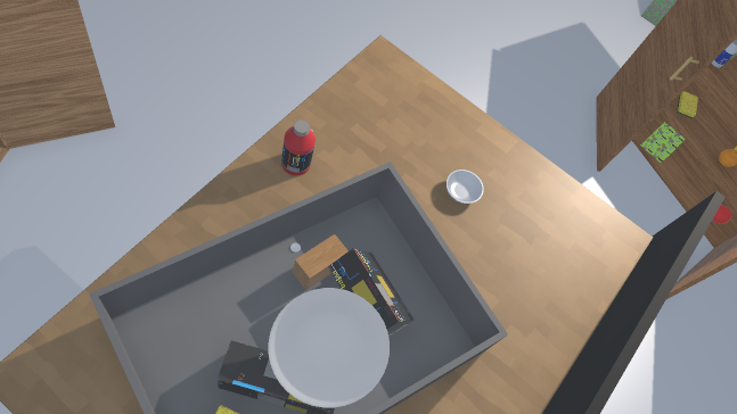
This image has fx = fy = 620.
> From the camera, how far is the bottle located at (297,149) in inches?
48.3
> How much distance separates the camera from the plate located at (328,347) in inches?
41.2
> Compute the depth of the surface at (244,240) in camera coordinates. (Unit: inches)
44.5
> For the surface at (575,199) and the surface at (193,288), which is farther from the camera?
surface at (575,199)
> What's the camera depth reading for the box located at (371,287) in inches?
43.4
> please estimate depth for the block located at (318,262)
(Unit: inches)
45.4
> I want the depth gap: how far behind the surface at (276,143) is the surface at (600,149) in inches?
45.8
